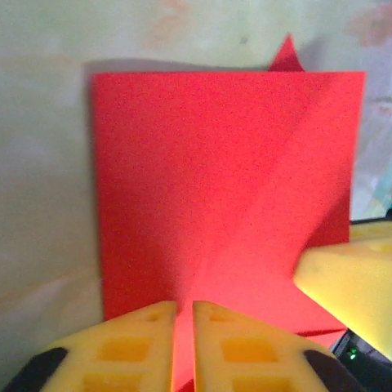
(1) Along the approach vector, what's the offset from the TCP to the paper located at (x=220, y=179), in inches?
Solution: 0.4
